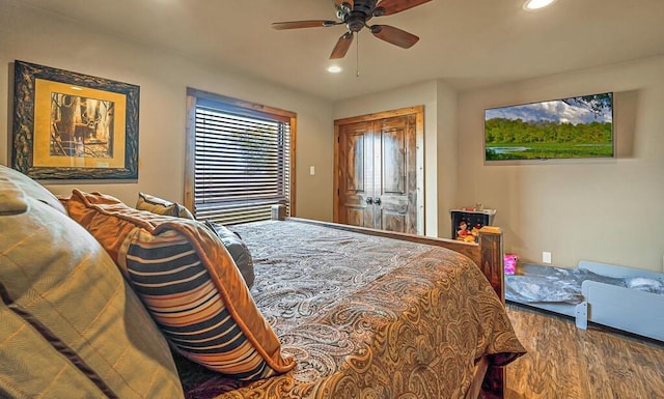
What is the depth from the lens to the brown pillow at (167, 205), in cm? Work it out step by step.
Opposite edges: (136, 202), (194, 216)
Physical size parallel to the image plane: about 25.2 cm
Size in the image = sqrt((194 - 136)^2 + (216 - 202)^2) = 60 px
Focal length: about 290 px
Depth = focal length * physical size / size in the image = 290 * 25.2 / 60 = 121.8 cm
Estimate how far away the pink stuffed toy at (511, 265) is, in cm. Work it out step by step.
Opposite edges: (510, 253), (510, 275)
Physical size parallel to the image plane: about 24.1 cm
Size in the image = 275 - 253 = 22 px
Depth = focal length * physical size / size in the image = 290 * 24.1 / 22 = 317.7 cm
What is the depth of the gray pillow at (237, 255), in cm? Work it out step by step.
Opposite edges: (205, 220), (252, 288)
Physical size parallel to the image plane: about 29.0 cm
Size in the image = sqrt((252 - 205)^2 + (288 - 220)^2) = 83 px
Depth = focal length * physical size / size in the image = 290 * 29.0 / 83 = 101.3 cm
